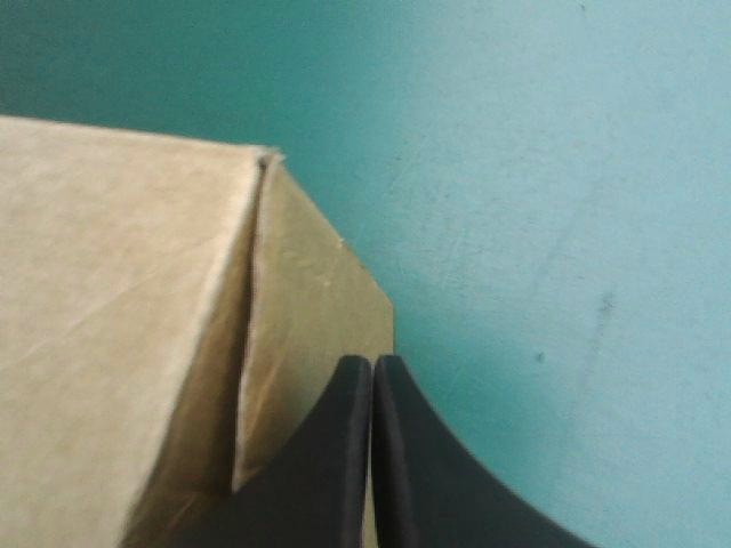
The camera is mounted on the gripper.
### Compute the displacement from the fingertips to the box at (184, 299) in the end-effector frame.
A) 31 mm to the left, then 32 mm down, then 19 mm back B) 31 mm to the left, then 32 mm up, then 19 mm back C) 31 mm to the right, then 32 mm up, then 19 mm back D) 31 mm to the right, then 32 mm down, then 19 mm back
B)

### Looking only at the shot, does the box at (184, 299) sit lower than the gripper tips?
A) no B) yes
A)

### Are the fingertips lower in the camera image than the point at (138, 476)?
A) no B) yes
A)

